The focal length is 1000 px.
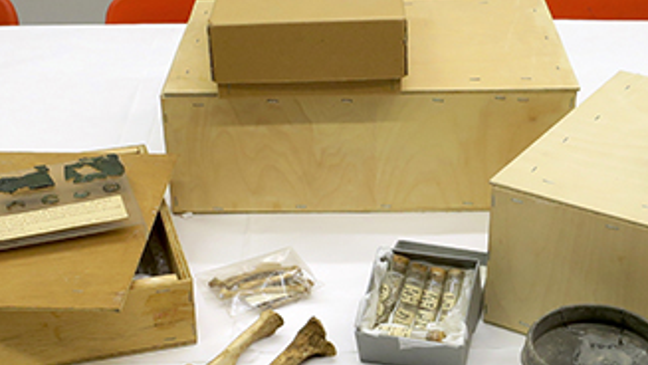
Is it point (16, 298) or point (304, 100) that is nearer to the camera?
point (16, 298)

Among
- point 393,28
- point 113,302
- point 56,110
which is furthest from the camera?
point 56,110

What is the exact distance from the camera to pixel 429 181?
1.43 metres

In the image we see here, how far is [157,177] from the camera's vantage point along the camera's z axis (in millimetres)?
1250

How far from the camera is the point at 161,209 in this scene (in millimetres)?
1238

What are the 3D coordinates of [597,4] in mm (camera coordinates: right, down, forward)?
(575, -372, 2122)

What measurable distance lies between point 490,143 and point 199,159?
16.0 inches

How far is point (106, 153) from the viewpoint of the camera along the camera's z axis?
1269mm

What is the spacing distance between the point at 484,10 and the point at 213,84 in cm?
49

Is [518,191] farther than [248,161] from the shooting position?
No

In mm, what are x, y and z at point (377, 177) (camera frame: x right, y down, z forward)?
(76, -6, 1425)

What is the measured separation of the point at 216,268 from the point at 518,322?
15.5 inches

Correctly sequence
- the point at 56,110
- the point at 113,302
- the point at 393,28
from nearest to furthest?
the point at 113,302
the point at 393,28
the point at 56,110

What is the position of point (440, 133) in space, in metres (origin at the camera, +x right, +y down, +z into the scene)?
(0.16, -0.07, 1.39)

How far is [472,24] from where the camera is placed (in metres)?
1.56

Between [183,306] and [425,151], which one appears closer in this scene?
[183,306]

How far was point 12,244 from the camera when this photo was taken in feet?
3.66

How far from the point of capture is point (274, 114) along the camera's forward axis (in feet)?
4.52

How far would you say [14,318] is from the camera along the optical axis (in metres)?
1.07

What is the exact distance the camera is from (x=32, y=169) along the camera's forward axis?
122cm

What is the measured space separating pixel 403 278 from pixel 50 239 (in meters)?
0.41

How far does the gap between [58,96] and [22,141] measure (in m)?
0.19

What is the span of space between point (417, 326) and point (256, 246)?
12.8 inches
